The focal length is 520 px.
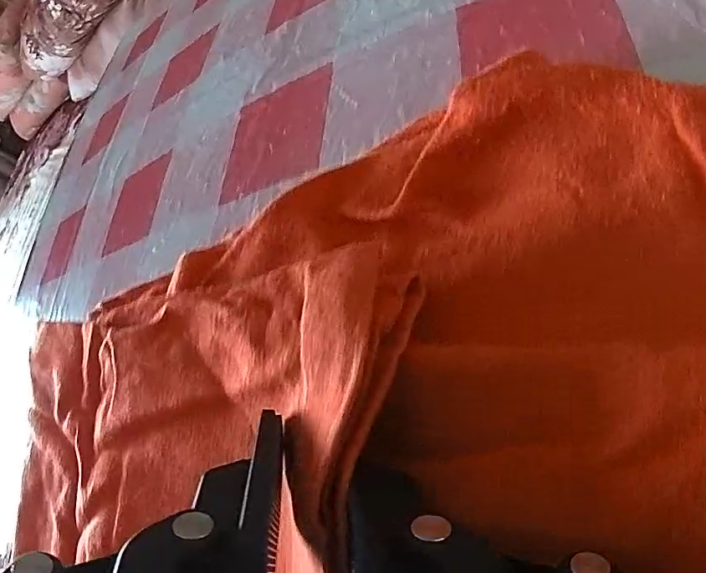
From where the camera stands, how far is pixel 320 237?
0.145m

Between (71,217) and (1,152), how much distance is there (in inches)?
99.57

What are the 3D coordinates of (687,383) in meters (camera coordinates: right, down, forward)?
(0.060, 0.017, 0.077)

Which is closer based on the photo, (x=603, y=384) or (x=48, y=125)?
(x=603, y=384)

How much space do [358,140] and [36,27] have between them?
1.378m

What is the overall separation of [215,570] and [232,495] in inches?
0.66

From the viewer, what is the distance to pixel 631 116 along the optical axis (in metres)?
0.096

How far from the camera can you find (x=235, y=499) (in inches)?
3.21

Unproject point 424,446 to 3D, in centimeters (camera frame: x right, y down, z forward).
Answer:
(1.6, 3.4, 10.7)

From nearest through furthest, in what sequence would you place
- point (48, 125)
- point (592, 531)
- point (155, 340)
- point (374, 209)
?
point (592, 531) → point (374, 209) → point (155, 340) → point (48, 125)

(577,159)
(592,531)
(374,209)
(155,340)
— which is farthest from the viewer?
(155,340)

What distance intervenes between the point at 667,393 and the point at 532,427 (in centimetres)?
2.8

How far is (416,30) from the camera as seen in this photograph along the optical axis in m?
0.176

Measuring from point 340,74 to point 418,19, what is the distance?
0.039 metres

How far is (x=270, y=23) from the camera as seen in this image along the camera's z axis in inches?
10.07

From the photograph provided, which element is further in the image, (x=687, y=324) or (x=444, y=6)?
(x=444, y=6)

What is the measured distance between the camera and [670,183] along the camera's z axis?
88 mm

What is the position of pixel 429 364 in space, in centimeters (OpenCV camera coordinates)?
(1.7, 1.7, 11.0)

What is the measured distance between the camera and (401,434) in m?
0.110

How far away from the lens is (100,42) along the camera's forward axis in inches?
43.03

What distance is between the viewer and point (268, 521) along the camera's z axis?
0.077 metres

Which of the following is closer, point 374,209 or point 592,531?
point 592,531

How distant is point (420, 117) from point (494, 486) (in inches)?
4.43
